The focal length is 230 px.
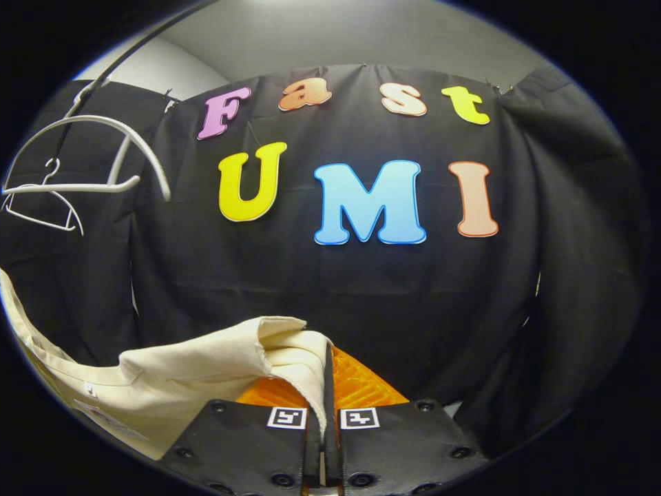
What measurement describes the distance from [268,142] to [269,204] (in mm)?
294

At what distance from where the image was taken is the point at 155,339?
72.2 cm

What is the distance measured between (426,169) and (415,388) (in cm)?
96.8

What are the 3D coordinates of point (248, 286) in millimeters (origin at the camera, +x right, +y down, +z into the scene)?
(-283, 152, 709)

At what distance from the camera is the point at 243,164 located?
72.8 cm

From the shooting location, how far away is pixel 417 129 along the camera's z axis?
66.1 centimetres

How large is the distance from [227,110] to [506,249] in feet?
4.435

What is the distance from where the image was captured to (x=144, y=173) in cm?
71.6

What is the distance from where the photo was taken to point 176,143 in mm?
773

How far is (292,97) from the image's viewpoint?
716 millimetres

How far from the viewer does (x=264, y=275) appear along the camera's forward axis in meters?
0.707

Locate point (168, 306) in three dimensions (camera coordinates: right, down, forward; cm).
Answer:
(-69.6, 28.4, 72.4)

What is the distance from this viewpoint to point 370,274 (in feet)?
2.244

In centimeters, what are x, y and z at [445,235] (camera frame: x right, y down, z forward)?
(38.0, -4.7, 65.6)

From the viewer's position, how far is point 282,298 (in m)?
0.703

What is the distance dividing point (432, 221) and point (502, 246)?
0.311 meters

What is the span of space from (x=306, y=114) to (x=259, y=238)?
1.876 ft

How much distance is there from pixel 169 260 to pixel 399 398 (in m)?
0.961
